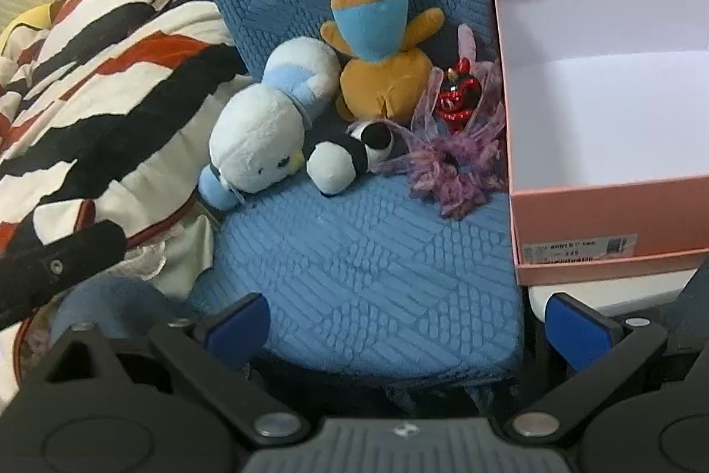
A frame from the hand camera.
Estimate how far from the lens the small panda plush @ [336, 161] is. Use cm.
47.2 cm
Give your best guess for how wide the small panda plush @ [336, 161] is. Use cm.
5.1 cm
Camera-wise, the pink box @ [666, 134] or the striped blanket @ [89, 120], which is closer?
The pink box
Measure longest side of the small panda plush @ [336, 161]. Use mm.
104 mm
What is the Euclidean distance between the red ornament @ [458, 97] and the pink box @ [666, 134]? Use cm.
23.6 cm
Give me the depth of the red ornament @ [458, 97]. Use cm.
44.6 cm
